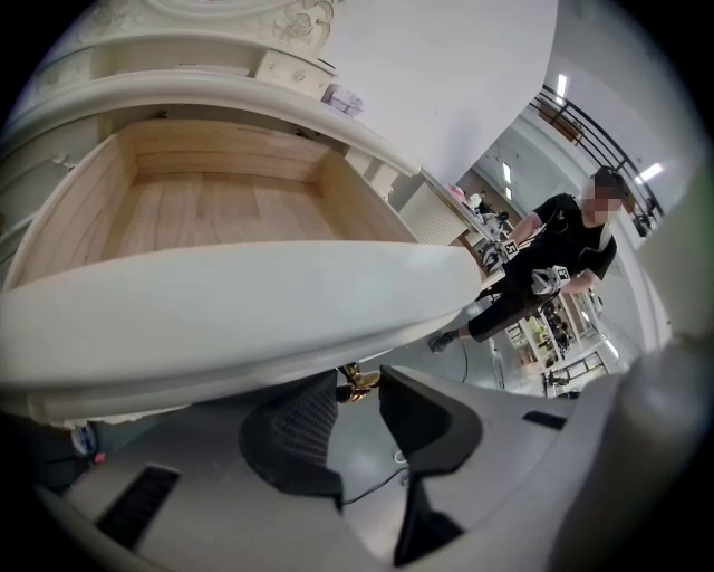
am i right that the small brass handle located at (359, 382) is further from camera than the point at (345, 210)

No.

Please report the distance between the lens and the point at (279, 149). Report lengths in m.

Looks like 0.199 metres.

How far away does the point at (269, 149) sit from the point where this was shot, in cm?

About 19.1 centimetres.

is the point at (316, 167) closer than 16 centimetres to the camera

No.

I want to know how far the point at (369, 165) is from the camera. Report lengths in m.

The point at (369, 165) sits about 0.291 metres away.

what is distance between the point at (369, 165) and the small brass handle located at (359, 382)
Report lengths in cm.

Around 35.8 centimetres, point to point.

